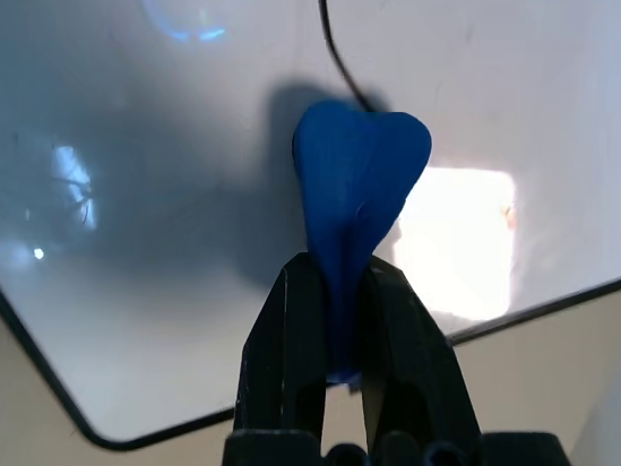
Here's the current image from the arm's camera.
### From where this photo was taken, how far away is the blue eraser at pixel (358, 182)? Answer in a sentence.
I'd estimate 10.6 centimetres.

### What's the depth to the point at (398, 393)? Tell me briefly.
Roughly 7.7 centimetres from the viewpoint.

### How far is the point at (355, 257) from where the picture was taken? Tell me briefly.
Approximately 10.5 centimetres.

